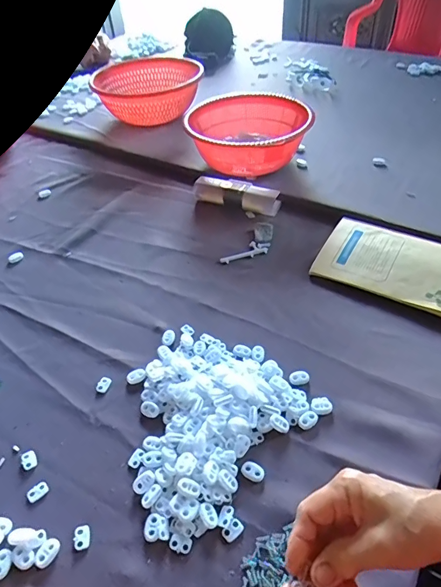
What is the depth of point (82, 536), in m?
0.363
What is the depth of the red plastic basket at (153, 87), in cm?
97.8
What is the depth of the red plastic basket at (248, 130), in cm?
78.1
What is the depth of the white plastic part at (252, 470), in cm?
39.5
